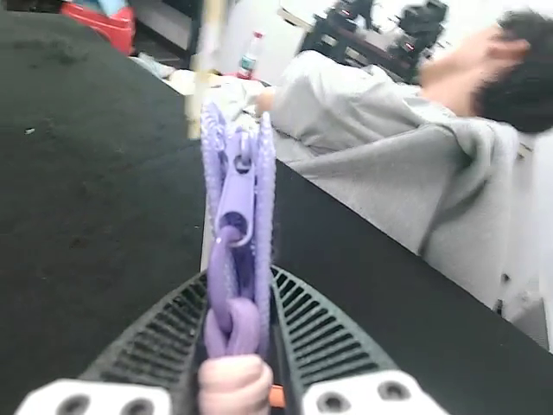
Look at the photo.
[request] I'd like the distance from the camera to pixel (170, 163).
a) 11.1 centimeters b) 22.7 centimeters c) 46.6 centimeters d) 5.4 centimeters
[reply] c
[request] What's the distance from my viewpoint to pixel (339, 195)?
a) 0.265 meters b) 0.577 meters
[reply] b
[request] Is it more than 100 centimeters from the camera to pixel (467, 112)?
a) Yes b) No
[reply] b
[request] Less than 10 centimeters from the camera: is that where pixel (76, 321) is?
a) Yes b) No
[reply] b
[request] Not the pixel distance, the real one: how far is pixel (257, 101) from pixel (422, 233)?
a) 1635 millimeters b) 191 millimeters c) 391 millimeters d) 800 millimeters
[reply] c
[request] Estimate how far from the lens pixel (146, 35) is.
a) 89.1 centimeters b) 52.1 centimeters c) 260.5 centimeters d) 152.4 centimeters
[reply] c
